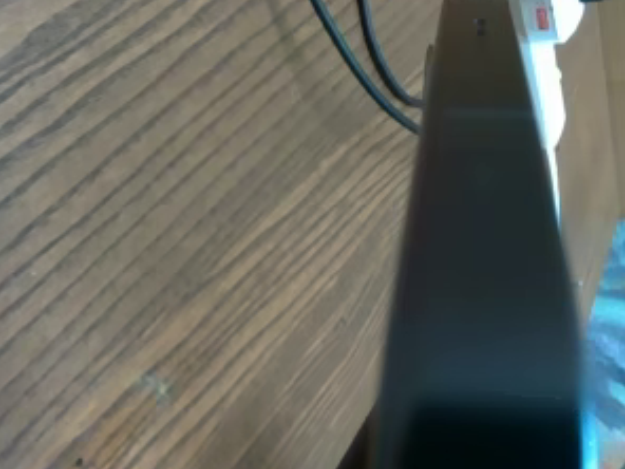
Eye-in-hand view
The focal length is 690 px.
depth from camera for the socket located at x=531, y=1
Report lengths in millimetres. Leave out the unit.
462
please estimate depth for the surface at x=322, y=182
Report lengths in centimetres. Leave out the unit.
31.9
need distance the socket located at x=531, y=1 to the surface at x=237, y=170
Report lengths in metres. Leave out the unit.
0.298
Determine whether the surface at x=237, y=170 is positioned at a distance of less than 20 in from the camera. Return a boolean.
true
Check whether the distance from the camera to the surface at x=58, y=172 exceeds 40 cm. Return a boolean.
false
